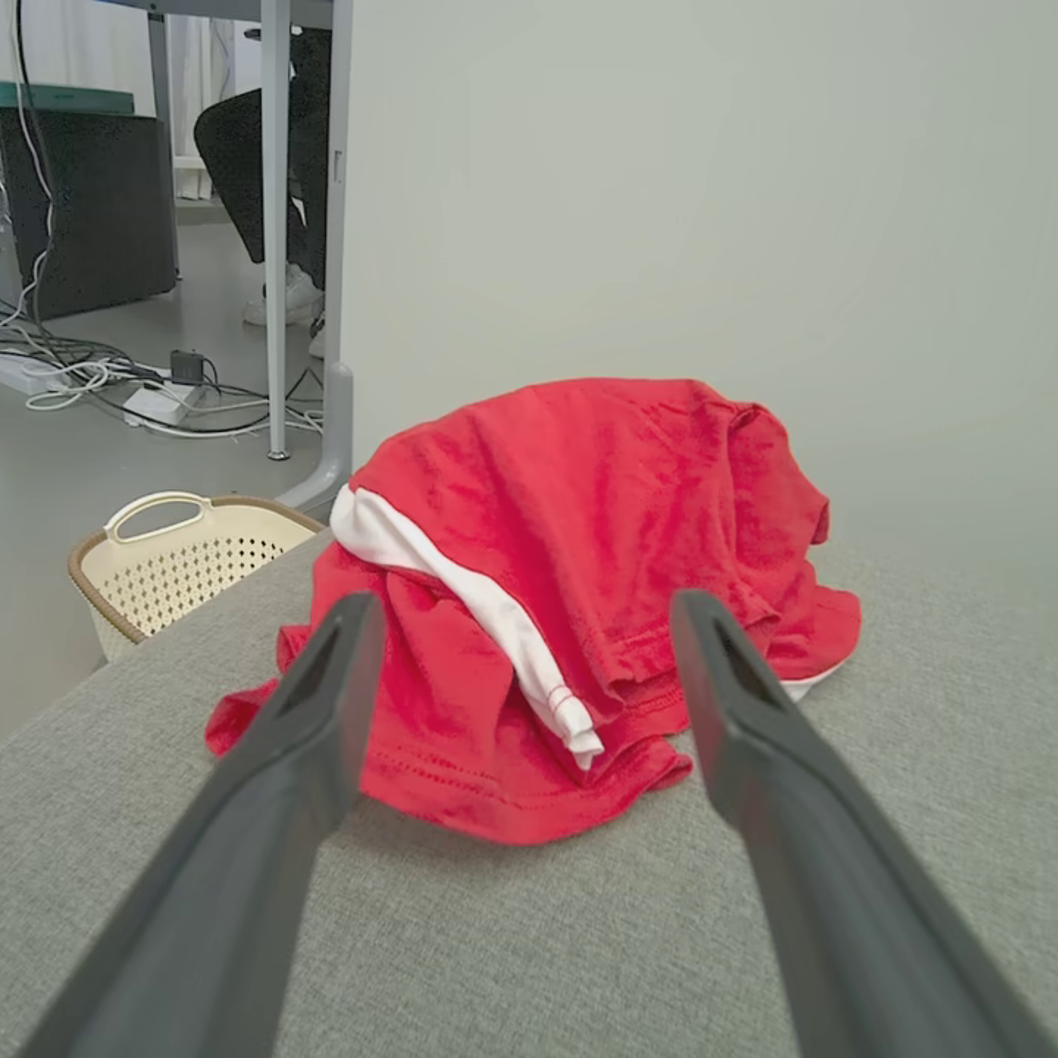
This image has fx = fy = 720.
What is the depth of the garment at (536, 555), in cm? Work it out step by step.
Physical size ≈ 17.2 cm
Edge pixels: (440, 417), (688, 773)
Size in the image = √((688 − 440)² + (773 − 417)²) = 434 px
Depth = focal length × physical size / size in the image = 720 × 17.2 / 434 = 28.5 cm
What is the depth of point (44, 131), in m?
1.557
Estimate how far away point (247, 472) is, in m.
1.298
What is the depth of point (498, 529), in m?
0.282
